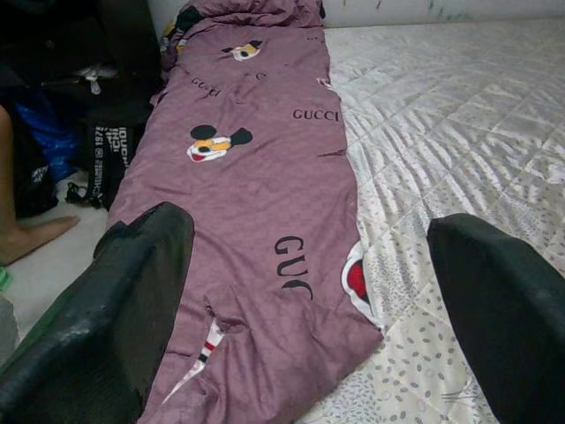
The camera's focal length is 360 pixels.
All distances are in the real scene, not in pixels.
how far the spot at pixel 43,246 from the spot at pixel 219,229
Round it.

0.85 meters

Give me the depth of the spot at pixel 43,246. Round it.

1.10 meters

What's the camera's distance to the spot at pixel 407,41? Round it.

1.16 meters

In terms of depth, which comes first from the camera: the spot at pixel 219,229 or the spot at pixel 353,367?

the spot at pixel 353,367

How far is the spot at pixel 223,387 from me, looking through this camera? Round it.

0.33 meters

distance from camera to the spot at pixel 223,338? Round it.

0.38 meters

